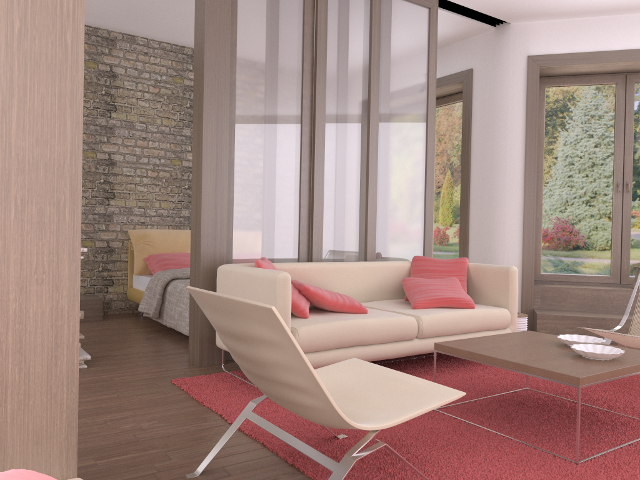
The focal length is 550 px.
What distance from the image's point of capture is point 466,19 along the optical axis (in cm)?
576

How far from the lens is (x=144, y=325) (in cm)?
565

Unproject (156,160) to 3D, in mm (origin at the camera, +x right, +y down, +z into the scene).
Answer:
(-1956, -954, 6632)

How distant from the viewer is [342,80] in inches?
186

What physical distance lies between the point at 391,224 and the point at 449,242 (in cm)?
221

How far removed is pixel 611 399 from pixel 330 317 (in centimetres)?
176

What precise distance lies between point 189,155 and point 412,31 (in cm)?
316

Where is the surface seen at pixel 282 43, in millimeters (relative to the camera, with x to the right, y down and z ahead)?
(-298, -1573, 4435)

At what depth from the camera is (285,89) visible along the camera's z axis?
4.46 metres

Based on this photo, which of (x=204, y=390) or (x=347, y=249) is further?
(x=347, y=249)

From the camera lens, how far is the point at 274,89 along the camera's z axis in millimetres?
4401

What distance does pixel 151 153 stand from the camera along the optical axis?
260 inches

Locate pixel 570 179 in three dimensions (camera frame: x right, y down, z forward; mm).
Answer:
(2733, -664, 6037)

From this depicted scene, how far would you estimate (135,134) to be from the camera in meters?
6.48

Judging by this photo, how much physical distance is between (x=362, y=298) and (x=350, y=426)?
2686 millimetres

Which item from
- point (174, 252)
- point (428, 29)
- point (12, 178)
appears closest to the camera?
point (12, 178)

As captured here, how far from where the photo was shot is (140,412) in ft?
9.75

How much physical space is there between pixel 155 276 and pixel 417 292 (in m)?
2.65

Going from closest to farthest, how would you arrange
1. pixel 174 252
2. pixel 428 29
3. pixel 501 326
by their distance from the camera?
pixel 501 326, pixel 428 29, pixel 174 252

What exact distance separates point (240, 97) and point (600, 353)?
2.99 m

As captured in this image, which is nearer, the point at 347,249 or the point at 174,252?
the point at 347,249

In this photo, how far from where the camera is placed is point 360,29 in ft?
15.8

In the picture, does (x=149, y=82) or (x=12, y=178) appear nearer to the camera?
(x=12, y=178)
